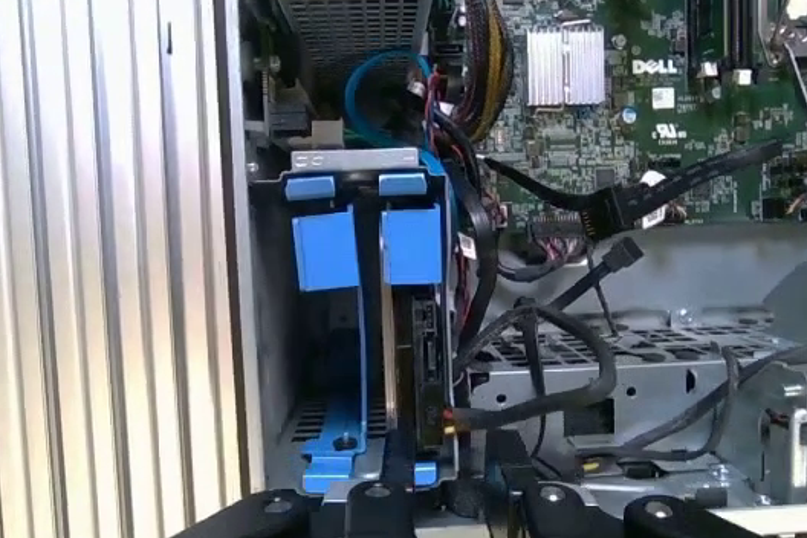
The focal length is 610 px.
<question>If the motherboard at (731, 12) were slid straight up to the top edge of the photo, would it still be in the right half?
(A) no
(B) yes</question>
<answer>(B)</answer>
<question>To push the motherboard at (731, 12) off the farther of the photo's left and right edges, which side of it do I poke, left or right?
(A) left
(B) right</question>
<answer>(B)</answer>
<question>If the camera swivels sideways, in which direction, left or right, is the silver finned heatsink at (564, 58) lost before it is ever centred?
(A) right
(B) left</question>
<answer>(B)</answer>
